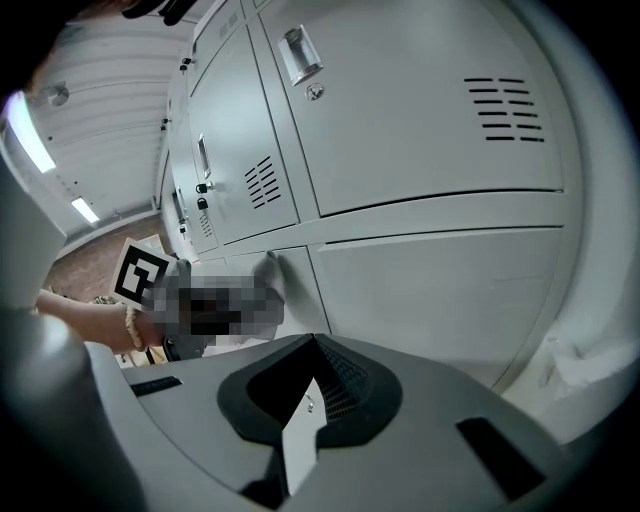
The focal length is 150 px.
What's the camera depth reading for the point at [233, 147]? -> Around 20.5 cm
What's the camera depth reading for the point at [366, 197]? -> Around 14.1 cm
What's the camera depth reading for the point at [344, 145]? -> Around 13.0 cm
What's the camera depth reading for the point at [335, 292]? -> Around 17.7 cm
What's the camera depth reading for the point at [336, 202]? -> Around 15.9 cm
